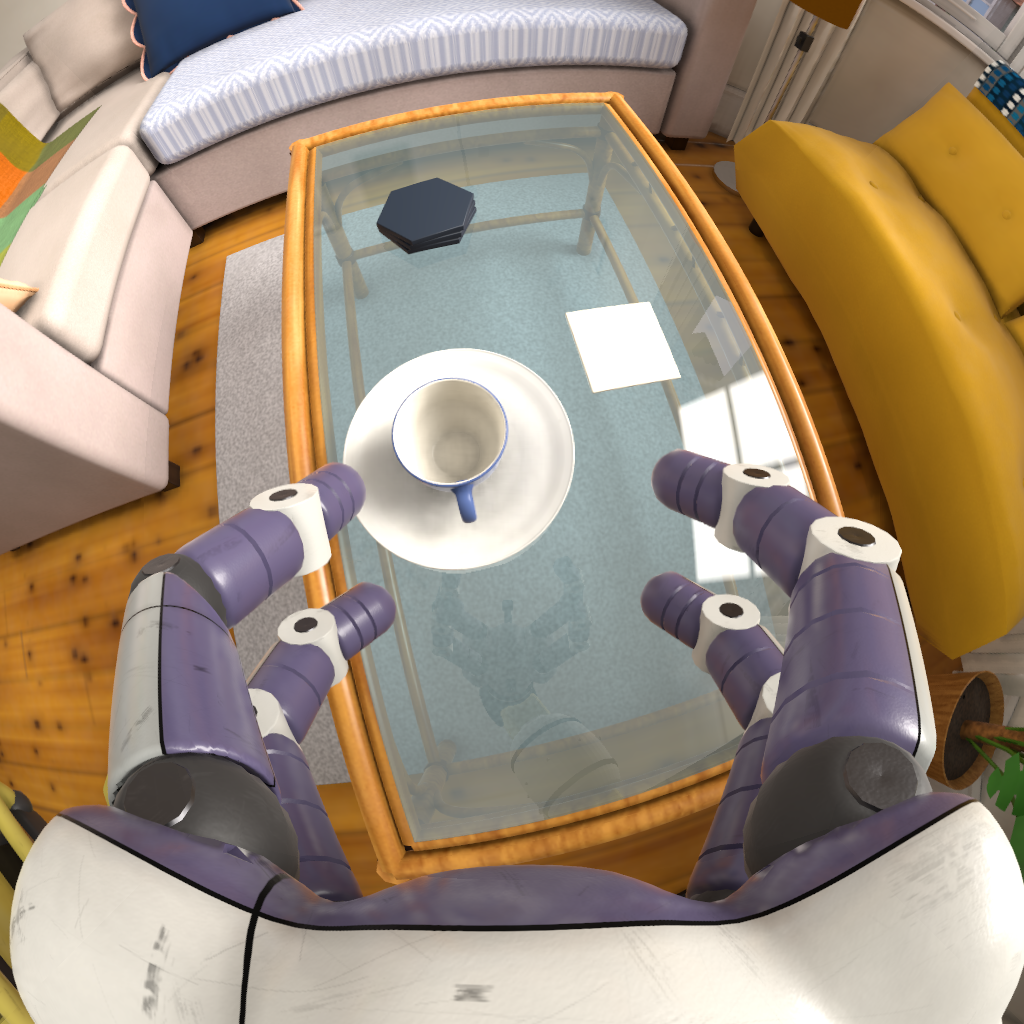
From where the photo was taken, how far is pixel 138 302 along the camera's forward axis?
68.2cm

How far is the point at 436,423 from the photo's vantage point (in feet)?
1.278

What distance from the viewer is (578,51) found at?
0.680 meters

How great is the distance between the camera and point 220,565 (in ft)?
0.367

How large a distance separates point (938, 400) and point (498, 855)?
3.068 ft

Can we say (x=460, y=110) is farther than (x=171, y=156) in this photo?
No

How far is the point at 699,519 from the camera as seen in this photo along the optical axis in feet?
0.563

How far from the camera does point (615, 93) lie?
0.542 metres

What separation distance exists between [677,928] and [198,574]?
0.415ft

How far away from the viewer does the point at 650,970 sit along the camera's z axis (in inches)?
0.88

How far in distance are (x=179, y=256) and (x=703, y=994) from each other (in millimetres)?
1353

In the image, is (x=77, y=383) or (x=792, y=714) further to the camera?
(x=77, y=383)

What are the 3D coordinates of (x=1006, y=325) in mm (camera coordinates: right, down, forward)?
(1083, -408, 549)

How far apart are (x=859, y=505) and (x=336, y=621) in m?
1.077

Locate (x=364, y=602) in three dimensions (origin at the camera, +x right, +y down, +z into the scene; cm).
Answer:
(-6.5, 4.0, 19.7)

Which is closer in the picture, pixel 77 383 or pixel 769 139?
pixel 77 383

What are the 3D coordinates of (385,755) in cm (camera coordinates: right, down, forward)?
(-11.0, 21.2, 36.0)

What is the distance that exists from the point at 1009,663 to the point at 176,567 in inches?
52.84

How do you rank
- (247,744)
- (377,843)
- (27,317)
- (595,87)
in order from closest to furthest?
(247,744) → (377,843) → (27,317) → (595,87)

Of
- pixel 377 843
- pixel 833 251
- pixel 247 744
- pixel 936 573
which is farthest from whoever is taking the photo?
pixel 833 251

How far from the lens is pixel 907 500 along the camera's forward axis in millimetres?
680

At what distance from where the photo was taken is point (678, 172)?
1.621ft

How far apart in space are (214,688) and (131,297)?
103.9cm
